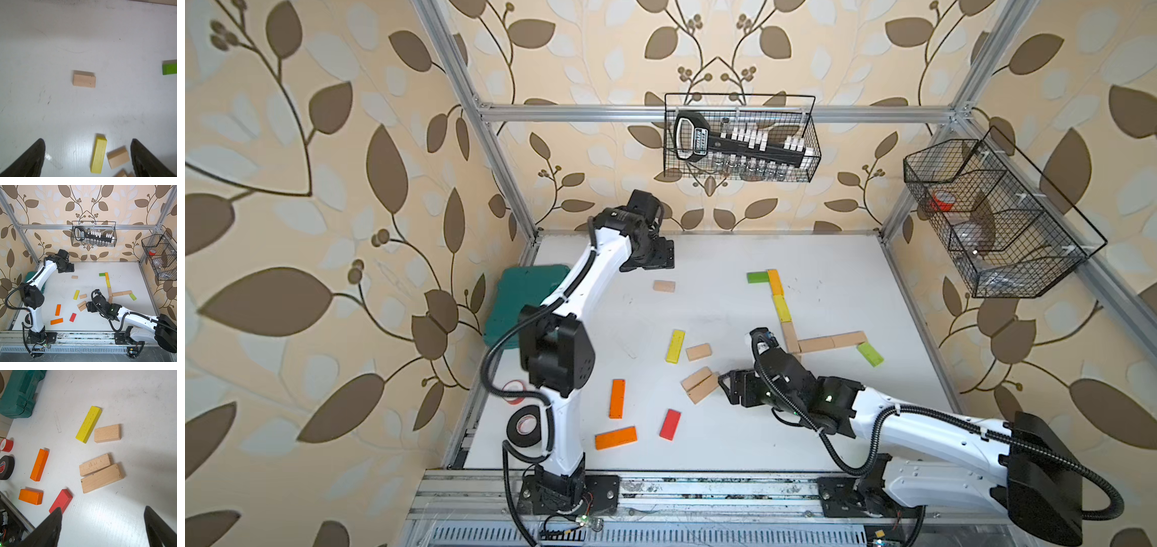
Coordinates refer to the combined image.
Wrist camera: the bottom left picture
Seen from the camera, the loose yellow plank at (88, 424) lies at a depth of 25.1 cm.
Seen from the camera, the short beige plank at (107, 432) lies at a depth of 21.5 cm.
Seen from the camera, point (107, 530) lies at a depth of 18.7 cm.
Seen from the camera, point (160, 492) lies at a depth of 15.4 cm.
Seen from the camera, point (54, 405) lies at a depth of 36.9 cm.
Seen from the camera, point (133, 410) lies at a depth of 20.8 cm.
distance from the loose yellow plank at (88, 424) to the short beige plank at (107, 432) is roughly 6.2 cm
